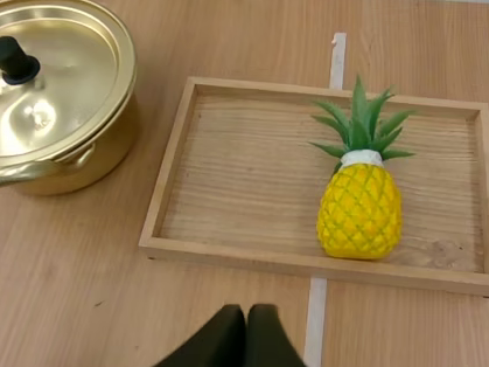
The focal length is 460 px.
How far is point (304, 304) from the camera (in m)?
0.331
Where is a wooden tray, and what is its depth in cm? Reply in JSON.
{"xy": [243, 179], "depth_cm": 36.8}
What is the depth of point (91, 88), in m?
0.333
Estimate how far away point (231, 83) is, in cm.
39.2
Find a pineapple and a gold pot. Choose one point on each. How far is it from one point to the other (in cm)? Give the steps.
Pineapple: pixel (360, 222), depth ≈ 29.1 cm
Gold pot: pixel (30, 111), depth ≈ 32.0 cm
Offset across the image ≈ 24.2 cm
Depth offset = 32.0 - 29.1 = 2.9 cm
Straight-line distance = sqrt(offset across the image^2 + depth offset^2) = sqrt(24.2^2 + 2.9^2) = 24.4 cm
